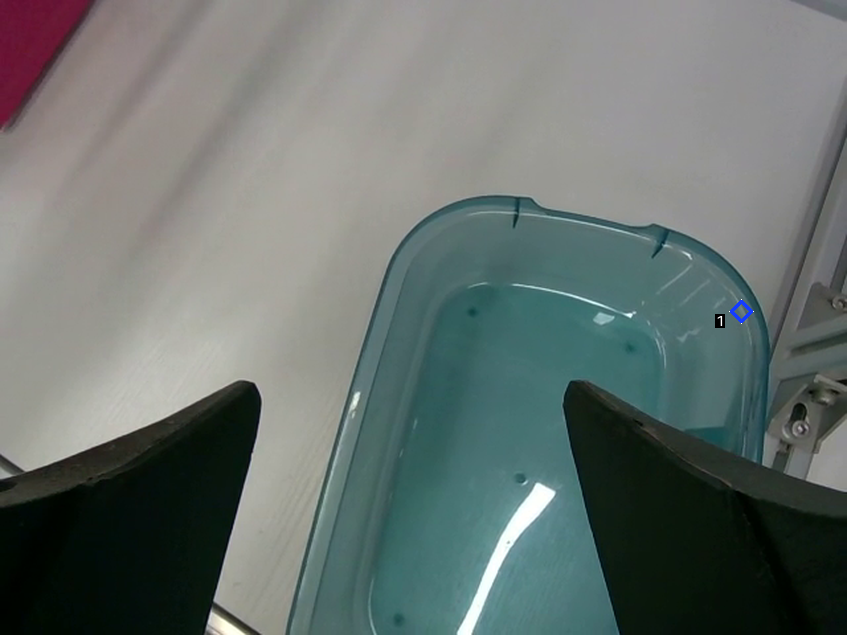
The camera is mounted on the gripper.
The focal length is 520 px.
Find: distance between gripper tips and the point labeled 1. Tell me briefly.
Something like 11.1 inches.

